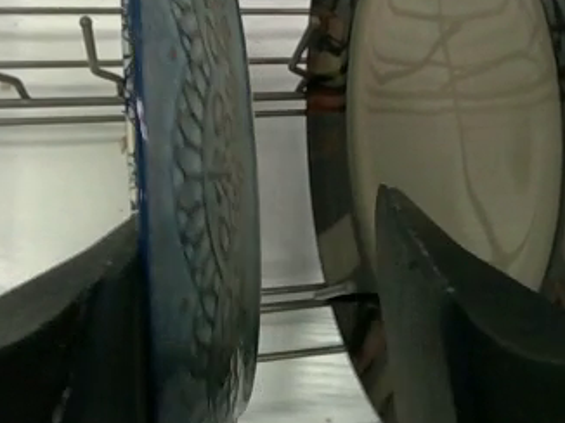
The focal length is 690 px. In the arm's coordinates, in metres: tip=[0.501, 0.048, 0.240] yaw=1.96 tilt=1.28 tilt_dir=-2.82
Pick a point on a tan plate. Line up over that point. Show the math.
Tan plate: at (475, 96)
Going straight down, the gripper lands at: (205, 318)
Error right in the image ≈ 0.064 m
Error up in the image ≈ 0.046 m
Image right, in the arm's axes = (cos(yaw), sin(yaw)) = (cos(1.96), sin(1.96)) = (-0.379, 0.925)
Image up, in the arm's axes = (-sin(yaw), cos(yaw)) = (-0.925, -0.379)
Move = error right × image right + error up × image up = 0.064 × (-0.379, 0.925) + 0.046 × (-0.925, -0.379) = (-0.067, 0.042) m
Goal = tip + move = (0.501, 0.048) + (-0.067, 0.042) = (0.434, 0.090) m
Distance to move = √((-0.067)² + 0.042²) = 0.079 m
Already lined up (within 0.02 m)? 0.079 ≥ 0.02, so no
